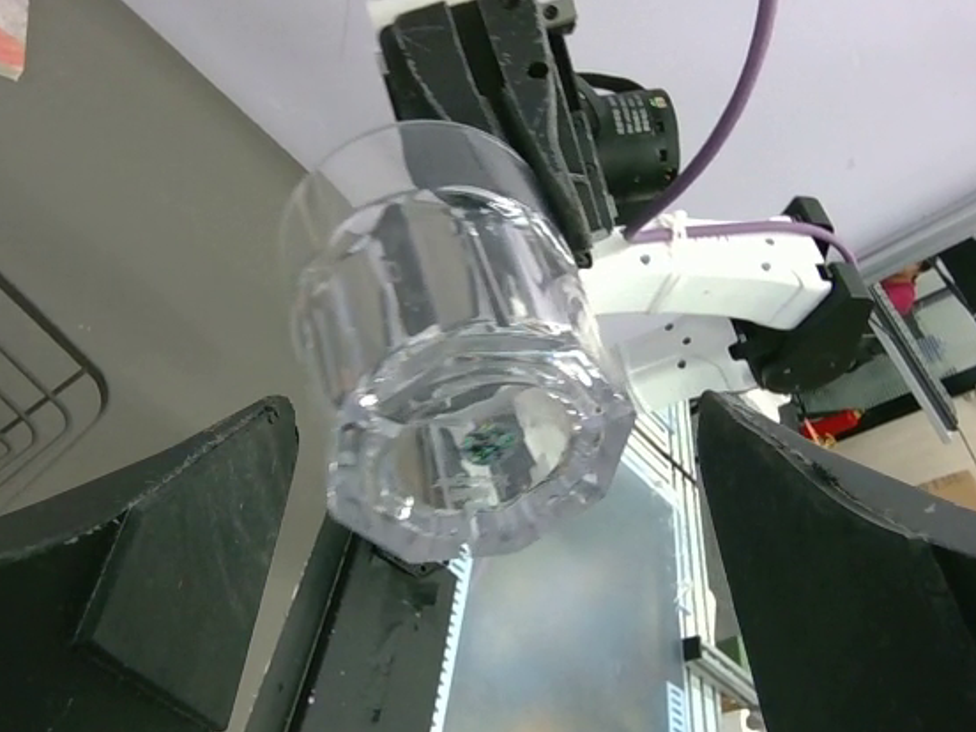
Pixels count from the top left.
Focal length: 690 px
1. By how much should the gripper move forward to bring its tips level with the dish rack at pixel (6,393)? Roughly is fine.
around 165 mm
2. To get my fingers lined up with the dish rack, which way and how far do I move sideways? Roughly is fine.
left by 317 mm
